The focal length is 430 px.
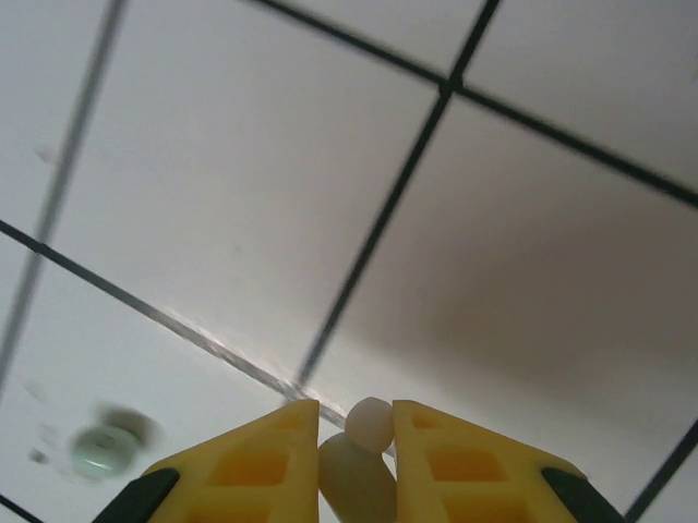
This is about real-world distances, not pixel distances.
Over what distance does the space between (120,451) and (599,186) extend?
0.537ft

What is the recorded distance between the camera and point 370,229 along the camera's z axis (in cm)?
12.2

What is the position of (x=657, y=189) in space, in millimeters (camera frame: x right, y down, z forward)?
(77, -19, 107)

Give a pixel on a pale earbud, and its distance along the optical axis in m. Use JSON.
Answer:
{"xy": [370, 421], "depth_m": 0.085}

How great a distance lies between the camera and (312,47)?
0.118 meters

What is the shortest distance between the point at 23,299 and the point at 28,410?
0.041 meters

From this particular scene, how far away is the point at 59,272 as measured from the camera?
144 mm

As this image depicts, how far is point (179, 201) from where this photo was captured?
0.433 ft

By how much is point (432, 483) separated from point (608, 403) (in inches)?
3.21

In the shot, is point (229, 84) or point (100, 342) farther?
point (100, 342)

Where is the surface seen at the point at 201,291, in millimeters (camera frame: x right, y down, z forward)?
(-46, 8, 135)

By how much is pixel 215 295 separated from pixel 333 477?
74 mm

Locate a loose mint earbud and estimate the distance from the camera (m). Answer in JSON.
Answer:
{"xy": [104, 445], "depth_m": 0.138}

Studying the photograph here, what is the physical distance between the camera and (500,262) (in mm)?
116

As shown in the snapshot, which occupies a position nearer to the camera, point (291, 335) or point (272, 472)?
point (272, 472)

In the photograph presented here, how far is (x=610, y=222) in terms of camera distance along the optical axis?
11.0 cm

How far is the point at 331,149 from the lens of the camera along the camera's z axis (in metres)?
0.121

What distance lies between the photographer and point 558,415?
11.9 centimetres

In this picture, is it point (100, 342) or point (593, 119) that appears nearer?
point (593, 119)
